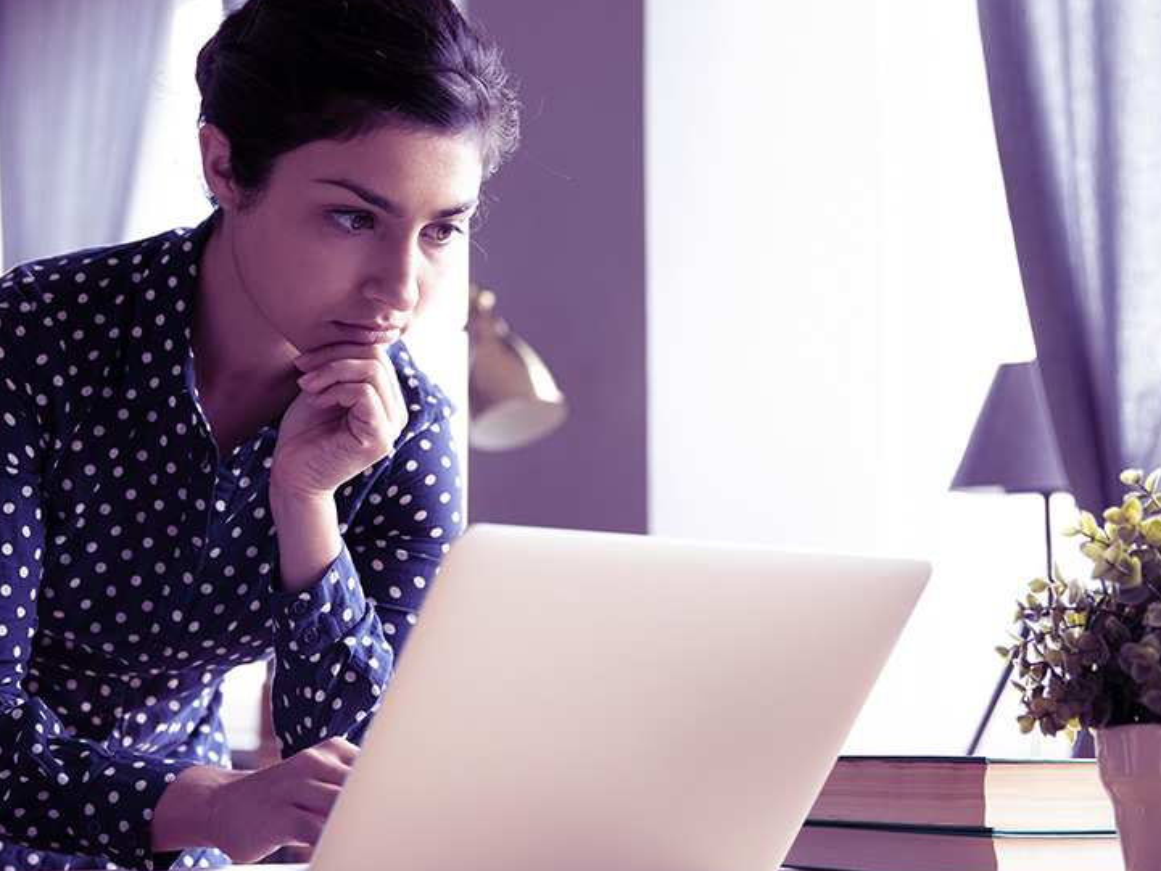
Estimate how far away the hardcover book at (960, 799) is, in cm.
107.7
